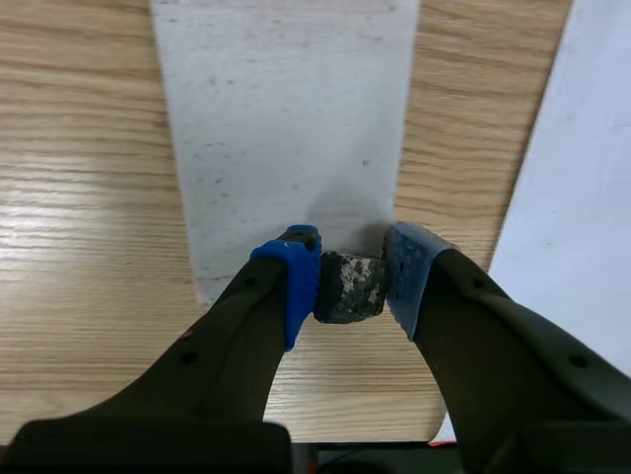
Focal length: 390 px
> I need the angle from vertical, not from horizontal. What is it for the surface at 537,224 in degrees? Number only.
89
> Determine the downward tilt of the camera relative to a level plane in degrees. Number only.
62
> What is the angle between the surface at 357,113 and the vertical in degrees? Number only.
88
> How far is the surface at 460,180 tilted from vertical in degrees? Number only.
90
